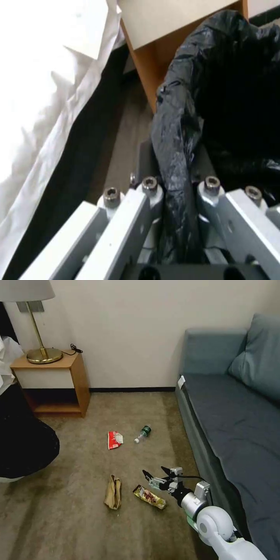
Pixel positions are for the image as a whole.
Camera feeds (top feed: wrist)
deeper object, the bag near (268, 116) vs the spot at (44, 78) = The spot at (44, 78)
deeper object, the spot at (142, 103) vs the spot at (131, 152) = The spot at (142, 103)
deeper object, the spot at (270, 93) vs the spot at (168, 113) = The spot at (270, 93)
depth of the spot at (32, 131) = 333 mm
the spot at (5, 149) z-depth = 291 mm
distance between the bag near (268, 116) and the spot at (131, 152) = 661 mm
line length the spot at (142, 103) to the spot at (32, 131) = 711 mm
